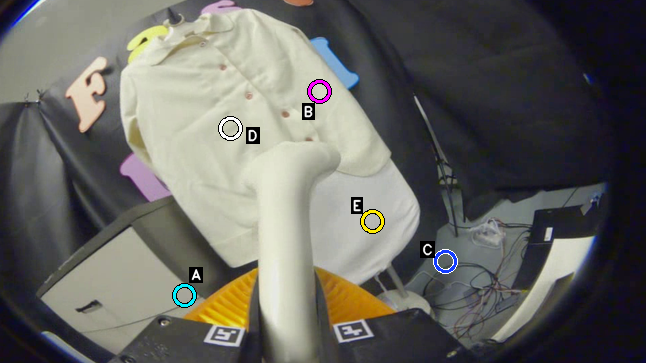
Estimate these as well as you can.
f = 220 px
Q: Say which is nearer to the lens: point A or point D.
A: point A
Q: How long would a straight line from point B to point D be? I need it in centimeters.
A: ~19.3 centimeters
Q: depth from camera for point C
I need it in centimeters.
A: ~108.7 centimeters
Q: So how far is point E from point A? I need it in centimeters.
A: ~34.9 centimeters
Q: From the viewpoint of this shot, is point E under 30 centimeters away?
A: nope
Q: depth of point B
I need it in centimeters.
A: ~40.7 centimeters
